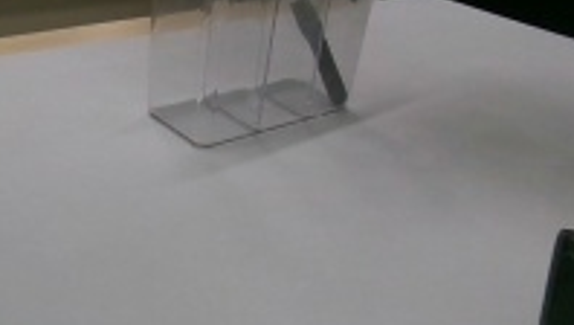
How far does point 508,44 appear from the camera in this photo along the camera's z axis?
2.025 ft

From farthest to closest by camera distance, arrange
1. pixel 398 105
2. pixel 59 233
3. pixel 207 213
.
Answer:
1. pixel 398 105
2. pixel 207 213
3. pixel 59 233

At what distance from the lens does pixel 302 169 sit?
35.5 centimetres

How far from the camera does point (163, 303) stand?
240 millimetres

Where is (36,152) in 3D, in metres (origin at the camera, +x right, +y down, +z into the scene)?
(-0.135, -0.006, 0.325)

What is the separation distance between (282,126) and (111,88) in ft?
0.383

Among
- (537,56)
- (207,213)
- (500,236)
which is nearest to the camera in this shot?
(207,213)

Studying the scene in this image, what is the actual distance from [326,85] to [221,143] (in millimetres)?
82

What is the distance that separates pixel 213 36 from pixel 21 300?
0.166m

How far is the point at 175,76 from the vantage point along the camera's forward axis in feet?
1.165

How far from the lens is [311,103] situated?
0.404 metres

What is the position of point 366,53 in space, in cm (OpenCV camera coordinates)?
(6.2, -8.8, 54.2)

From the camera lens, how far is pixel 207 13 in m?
0.321

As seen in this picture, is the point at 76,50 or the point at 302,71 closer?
the point at 302,71

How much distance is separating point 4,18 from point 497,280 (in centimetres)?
151.1

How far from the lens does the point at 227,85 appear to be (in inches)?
13.69

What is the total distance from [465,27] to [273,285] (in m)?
0.455

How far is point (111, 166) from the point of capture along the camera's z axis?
32.5cm

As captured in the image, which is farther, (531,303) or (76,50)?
(76,50)

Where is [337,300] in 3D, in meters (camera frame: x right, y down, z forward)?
(0.020, 0.057, 0.260)

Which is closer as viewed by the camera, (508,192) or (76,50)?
(508,192)

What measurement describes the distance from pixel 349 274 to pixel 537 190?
0.494 feet

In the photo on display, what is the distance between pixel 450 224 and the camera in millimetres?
328
